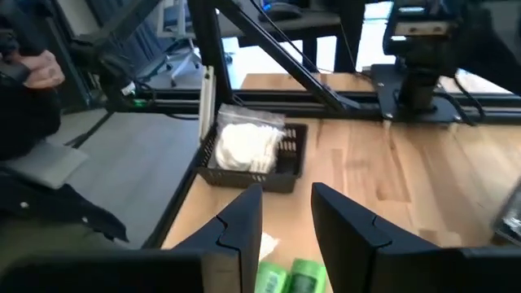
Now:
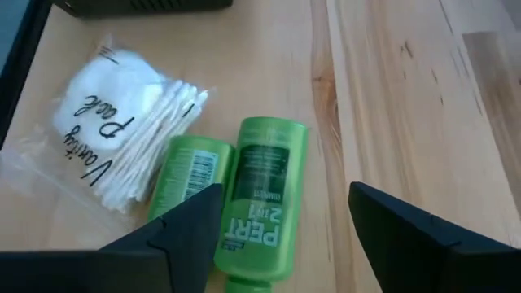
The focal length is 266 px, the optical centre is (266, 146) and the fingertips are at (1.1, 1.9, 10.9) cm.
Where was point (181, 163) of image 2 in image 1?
[262, 277]
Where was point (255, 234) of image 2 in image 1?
out of view
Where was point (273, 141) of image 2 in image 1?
[308, 273]
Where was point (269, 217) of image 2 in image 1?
out of view
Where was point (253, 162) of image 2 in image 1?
[298, 282]
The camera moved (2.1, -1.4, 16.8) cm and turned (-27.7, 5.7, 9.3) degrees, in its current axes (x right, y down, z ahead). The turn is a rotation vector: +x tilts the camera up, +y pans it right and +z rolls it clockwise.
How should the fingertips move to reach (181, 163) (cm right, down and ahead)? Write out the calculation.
Match in image 1: (262, 277)
Lens distortion: small
Corrected for the turn = (262, 277) rotated by (27.7, -5.7, -9.3) degrees = (246, 141)
Shift in x = 246 - 181 = 65 px
Pixels from centre = 246 - 266 = -20 px
Depth = (focal length × move right - pixels from centre × move ahead) / shift = (266 × 2.1 - (-20) × 16.8) / 65 = (558.6 - (-336)) / 65 = 894.6 / 65 = 13.8 cm
Right of the camera = (x - centre x) × depth / focal length = (181 - 266) × 13.8 / 266 = -4.4 cm
Down from the camera = (y - centre y) × depth / focal length = (163 - 146) × 13.8 / 266 = 0.9 cm
Offset = (right, down, depth) - fingertips = (-4.4, 0.9, 13.8) - (1.1, 1.9, 10.9) = (-5.5, -1.0, 2.9) cm
Would closing now pinch that exact spot? no
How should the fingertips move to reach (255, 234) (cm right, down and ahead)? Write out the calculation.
Match in image 1: out of view, so can't triangulate
Depth ≈ 12.2 cm
Right of the camera = (x - centre x) × depth / focal length = (255 - 266) × 12.2 / 266 = -0.5 cm
Down from the camera = (y - centre y) × depth / focal length = (234 - 146) × 12.2 / 266 = 4.0 cm
Offset = (right, down, depth) - fingertips = (-0.5, 4.0, 12.2) - (1.1, 1.9, 10.9) = (-1.6, 2.1, 1.3) cm
Would closing now pinch that exact spot? no
